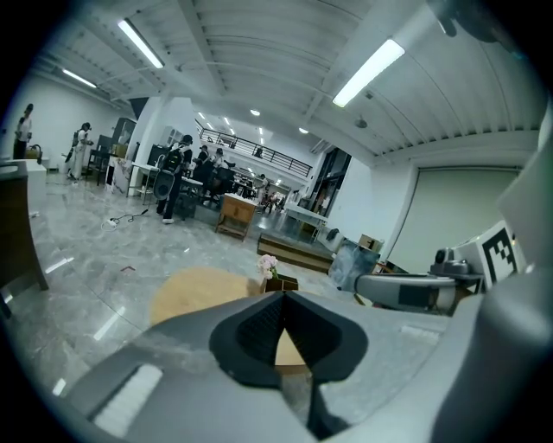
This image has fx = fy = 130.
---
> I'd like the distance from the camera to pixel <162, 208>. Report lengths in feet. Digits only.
6.2
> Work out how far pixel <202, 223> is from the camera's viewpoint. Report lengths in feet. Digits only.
7.7
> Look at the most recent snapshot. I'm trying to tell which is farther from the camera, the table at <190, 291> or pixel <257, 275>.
pixel <257, 275>
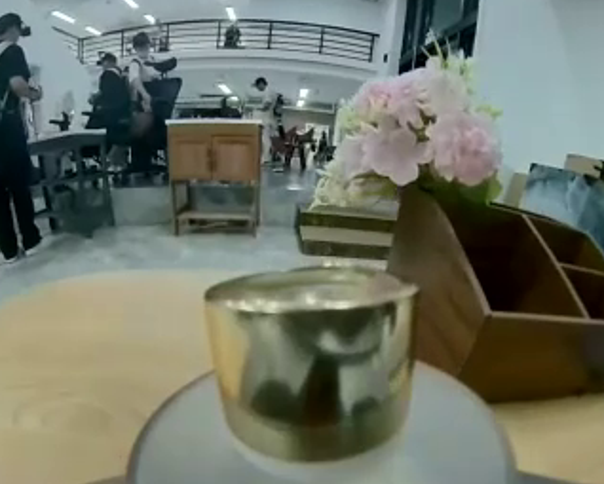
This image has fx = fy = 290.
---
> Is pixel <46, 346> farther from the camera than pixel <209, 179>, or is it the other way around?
pixel <209, 179>
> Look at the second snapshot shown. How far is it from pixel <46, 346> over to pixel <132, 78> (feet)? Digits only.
10.1
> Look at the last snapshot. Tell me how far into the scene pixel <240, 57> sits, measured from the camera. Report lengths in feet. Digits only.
19.5
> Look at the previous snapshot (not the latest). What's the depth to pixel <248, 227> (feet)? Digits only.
7.8
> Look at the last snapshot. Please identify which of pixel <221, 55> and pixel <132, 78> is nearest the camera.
pixel <132, 78>
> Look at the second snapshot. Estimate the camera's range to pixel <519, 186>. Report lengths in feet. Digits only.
6.8
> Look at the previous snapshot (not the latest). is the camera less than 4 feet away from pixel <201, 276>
yes
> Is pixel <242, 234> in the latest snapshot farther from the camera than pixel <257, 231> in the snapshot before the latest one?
no
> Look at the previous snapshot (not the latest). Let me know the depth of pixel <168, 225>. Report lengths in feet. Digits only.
5.6
